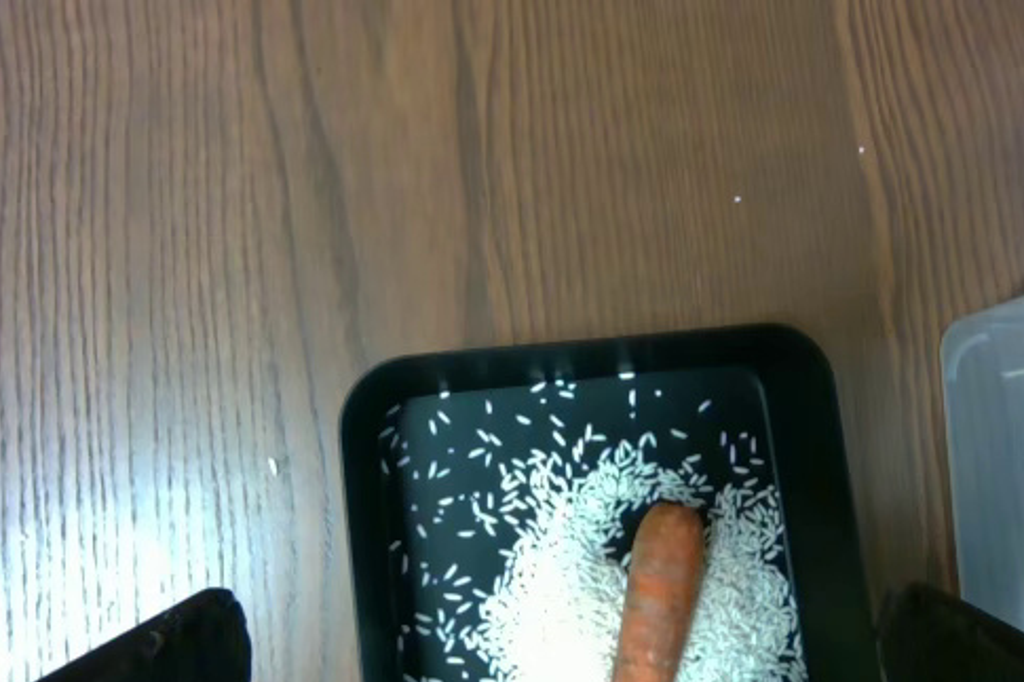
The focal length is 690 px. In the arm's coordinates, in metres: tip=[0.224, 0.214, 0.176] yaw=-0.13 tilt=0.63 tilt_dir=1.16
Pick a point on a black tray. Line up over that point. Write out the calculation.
Black tray: pixel (370, 507)
Going straight down, the gripper lands at: (462, 530)
Error right in the picture ~ -0.035 m
Error up in the picture ~ 0.008 m
Picture right, in the arm's axes = (cos(yaw), sin(yaw)) = (cos(-0.13), sin(-0.13)) = (0.992, -0.130)
Picture up, in the arm's axes = (-sin(yaw), cos(yaw)) = (0.130, 0.992)
Move = error right * picture right + error up * picture up = -0.035 * (0.992, -0.130) + 0.008 * (0.130, 0.992) = (-0.034, 0.012) m
Target = tip + move = (0.224, 0.214) + (-0.034, 0.012) = (0.190, 0.226) m
Distance to move = sqrt((-0.034)**2 + 0.012**2) = 0.036 m
Already lined up (within 0.02 m)? 0.036 >= 0.02, so no
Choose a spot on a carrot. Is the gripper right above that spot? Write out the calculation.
Carrot: pixel (651, 632)
Going straight down, the gripper lands at: (462, 530)
Error right in the picture ~ 0.069 m
Error up in the picture ~ -0.036 m
Picture right, in the arm's axes = (cos(yaw), sin(yaw)) = (cos(-0.13), sin(-0.13)) = (0.992, -0.130)
Picture up, in the arm's axes = (-sin(yaw), cos(yaw)) = (0.130, 0.992)
Move = error right * picture right + error up * picture up = 0.069 * (0.992, -0.130) + (-0.036) * (0.130, 0.992) = (0.064, -0.045) m
Target = tip + move = (0.224, 0.214) + (0.064, -0.045) = (0.288, 0.169) m
Distance to move = sqrt(0.064**2 + (-0.045)**2) = 0.078 m
Lined up (within 0.02 m)? 0.078 >= 0.02, so no
